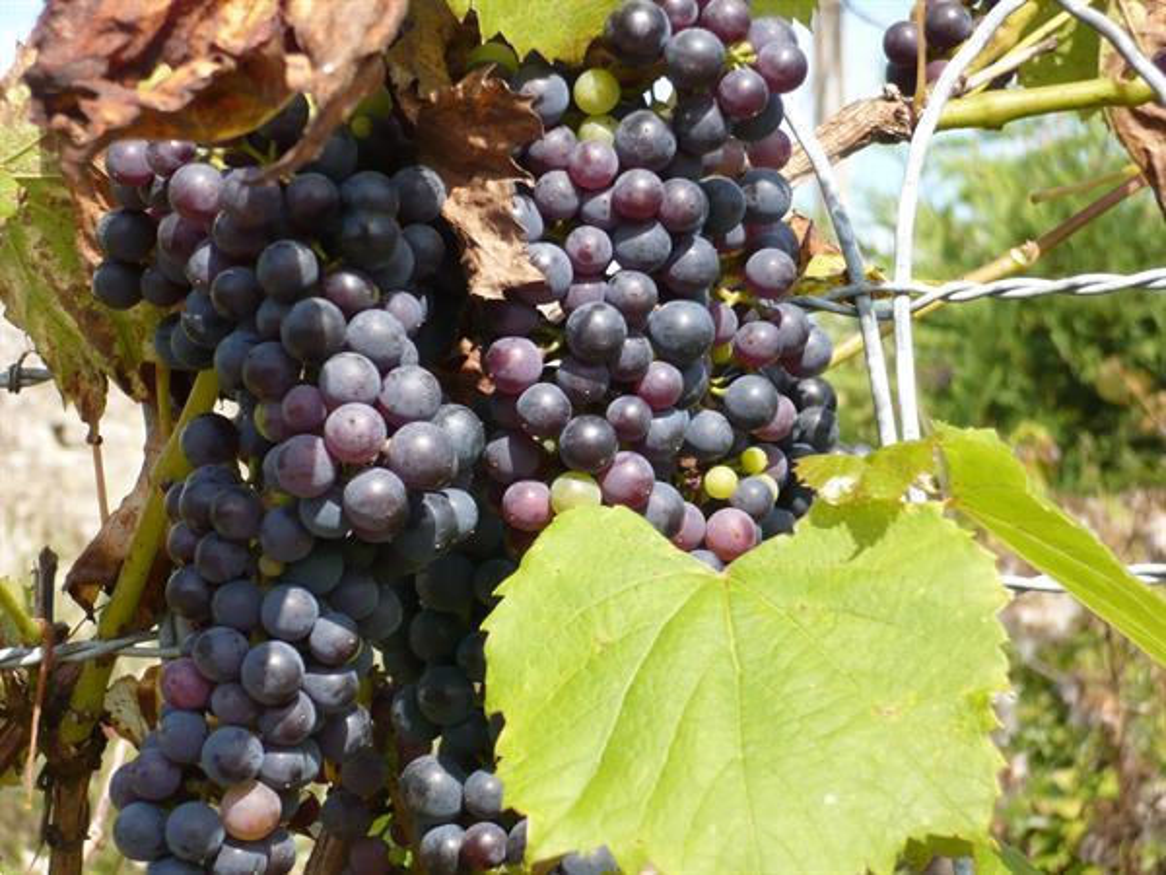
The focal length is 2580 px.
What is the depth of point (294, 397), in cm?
58.9
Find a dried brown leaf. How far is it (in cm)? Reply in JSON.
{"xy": [482, 175], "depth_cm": 61.8}
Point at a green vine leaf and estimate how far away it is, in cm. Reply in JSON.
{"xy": [867, 473], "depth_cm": 62.1}
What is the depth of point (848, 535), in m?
0.619
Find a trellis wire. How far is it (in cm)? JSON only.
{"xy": [856, 275], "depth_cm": 69.2}
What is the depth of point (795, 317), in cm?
67.4
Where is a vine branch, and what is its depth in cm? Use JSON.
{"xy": [135, 570], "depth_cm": 70.3}
